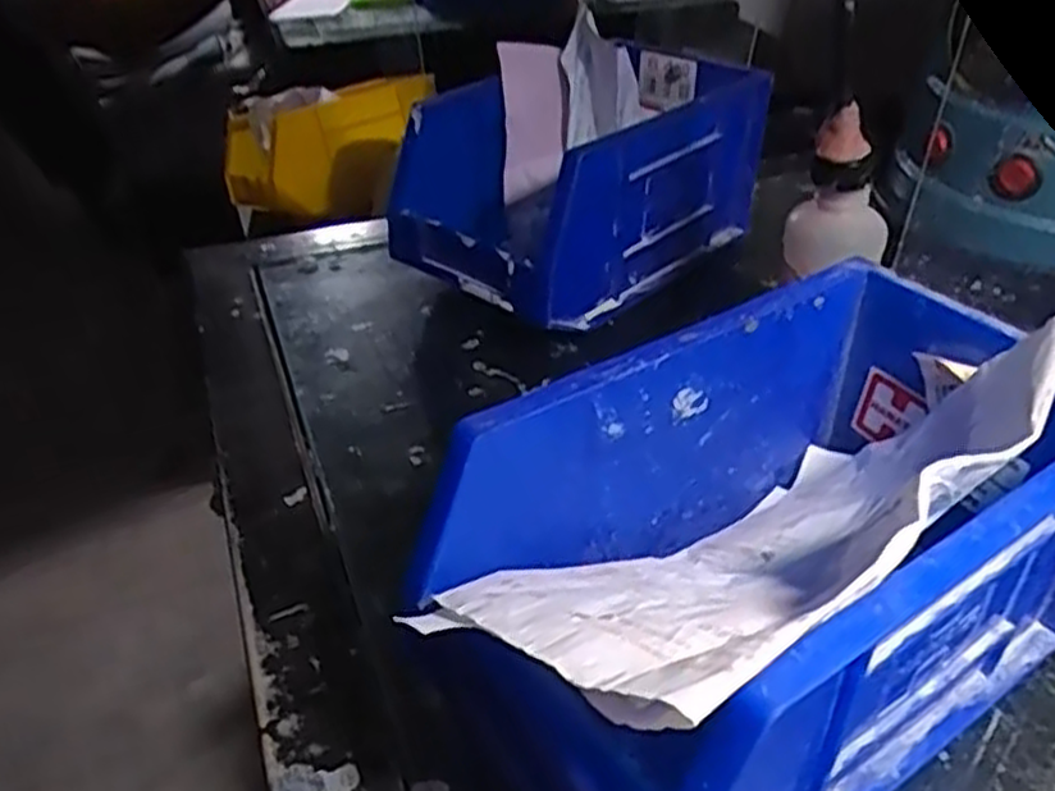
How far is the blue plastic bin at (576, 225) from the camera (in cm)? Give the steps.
Endpoints: (391, 191), (754, 191)
True span ~ 17.3 cm
Span in pixels = 754 - 391 = 363 px
Focal length ~ 910 px
Distance = focal length * true span / span in pixels = 910 * 17.3 / 363 = 43.4 cm
